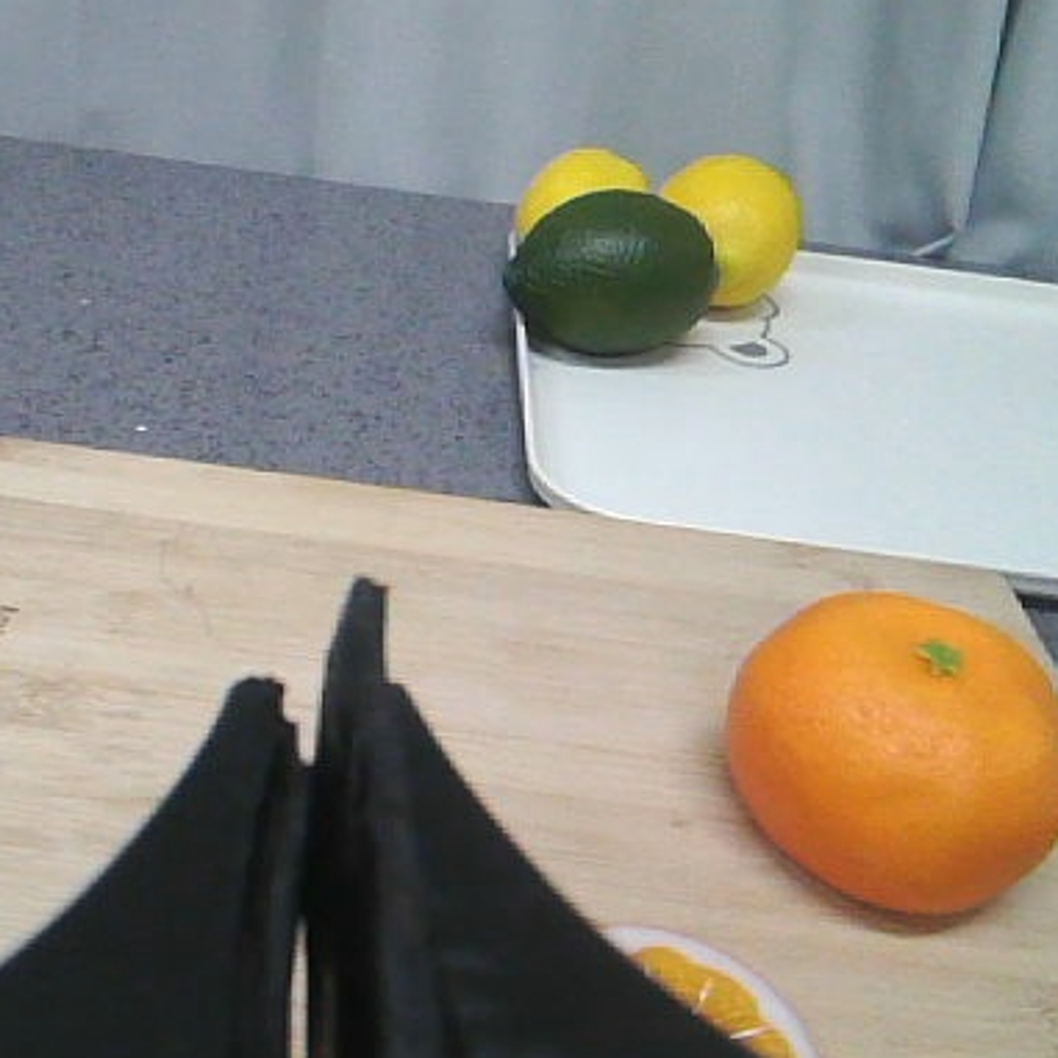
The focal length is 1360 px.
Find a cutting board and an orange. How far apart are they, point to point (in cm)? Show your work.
Cutting board: pixel (93, 598), depth ≈ 37.8 cm
Orange: pixel (901, 751), depth ≈ 29.4 cm
Gap in the image plane ≈ 19.0 cm
Depth gap = 37.8 − 29.4 = 8.4 cm
Distance = √(gap in the image plane² + depth gap²) = √(19.0² + 8.4²) = 20.8 cm
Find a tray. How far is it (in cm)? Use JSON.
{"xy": [1006, 426], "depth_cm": 56.2}
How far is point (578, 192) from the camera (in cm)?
60.3
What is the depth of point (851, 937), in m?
0.31
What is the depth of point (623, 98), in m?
0.70
